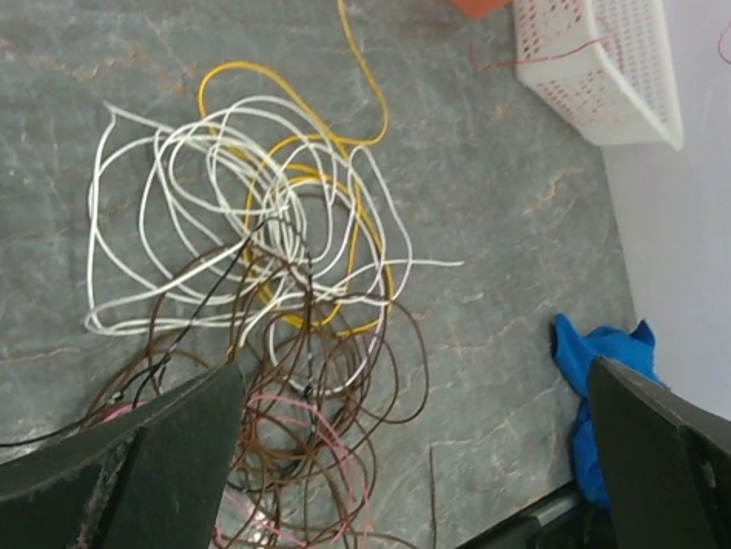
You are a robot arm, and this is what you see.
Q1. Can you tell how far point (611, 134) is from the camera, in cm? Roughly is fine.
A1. Its depth is about 71 cm.

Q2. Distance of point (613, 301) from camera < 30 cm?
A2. nope

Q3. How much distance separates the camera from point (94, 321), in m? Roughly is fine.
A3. 0.28 m from the camera.

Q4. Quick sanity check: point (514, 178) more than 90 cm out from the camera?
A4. nope

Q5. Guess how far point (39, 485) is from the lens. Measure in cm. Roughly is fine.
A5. 8 cm.

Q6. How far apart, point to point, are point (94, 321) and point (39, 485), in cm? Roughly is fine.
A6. 21 cm or so.

